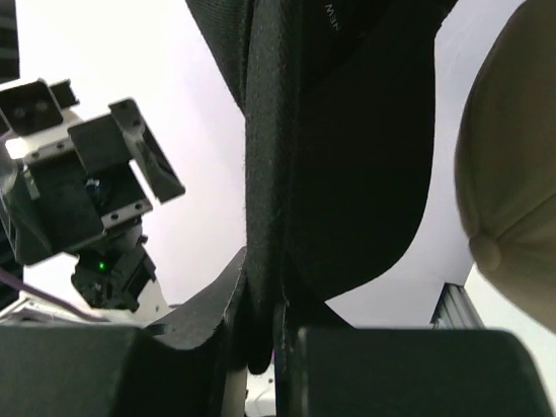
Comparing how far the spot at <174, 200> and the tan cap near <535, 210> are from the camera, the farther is the spot at <174, 200>.
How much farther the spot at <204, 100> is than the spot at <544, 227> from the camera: 0.60 metres.
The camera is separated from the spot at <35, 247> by 0.27 metres.
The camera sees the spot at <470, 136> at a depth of 0.17 metres.
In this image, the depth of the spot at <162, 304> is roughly 0.50 metres.
